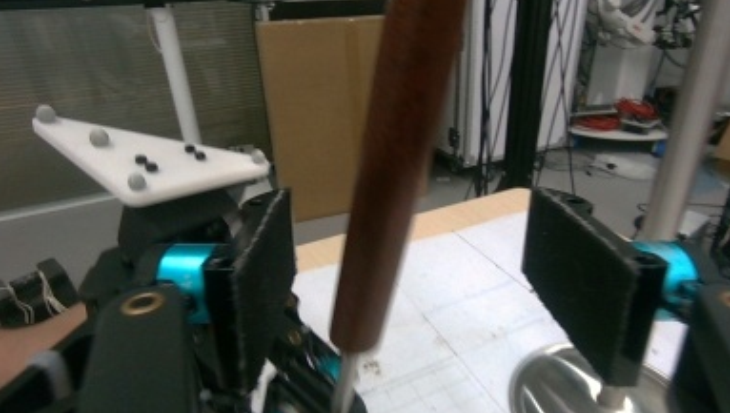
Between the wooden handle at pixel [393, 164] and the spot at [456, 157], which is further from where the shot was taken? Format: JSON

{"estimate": "spot at [456, 157]"}

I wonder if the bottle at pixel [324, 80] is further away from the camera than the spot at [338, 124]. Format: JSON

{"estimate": null}

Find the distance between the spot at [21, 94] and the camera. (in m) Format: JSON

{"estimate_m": 2.04}

